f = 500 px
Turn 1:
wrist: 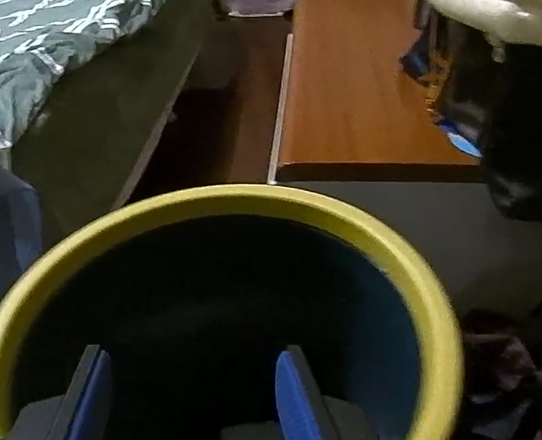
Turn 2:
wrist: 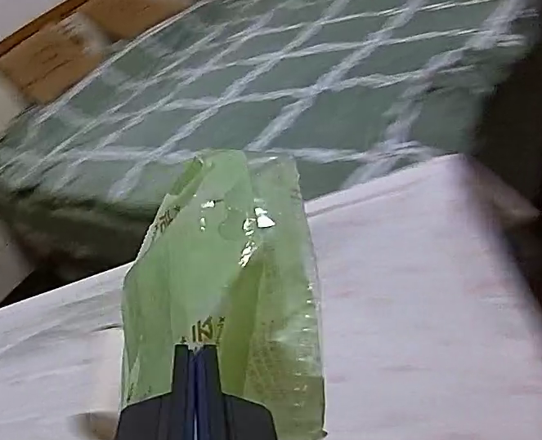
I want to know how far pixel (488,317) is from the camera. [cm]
It's about 32.1 cm away.
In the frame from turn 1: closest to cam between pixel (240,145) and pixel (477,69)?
Should be pixel (477,69).
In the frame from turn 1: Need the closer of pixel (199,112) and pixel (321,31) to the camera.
Pixel (321,31), by the look of it.
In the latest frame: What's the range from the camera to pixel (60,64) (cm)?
I'd say 221.7 cm.
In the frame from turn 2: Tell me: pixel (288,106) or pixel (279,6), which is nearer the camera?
I'd say pixel (288,106).
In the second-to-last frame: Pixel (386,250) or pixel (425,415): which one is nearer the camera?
The closer one is pixel (425,415).
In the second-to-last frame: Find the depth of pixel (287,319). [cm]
It's 33.8 cm away.
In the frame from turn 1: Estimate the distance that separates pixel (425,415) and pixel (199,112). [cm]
Around 190.0 cm.
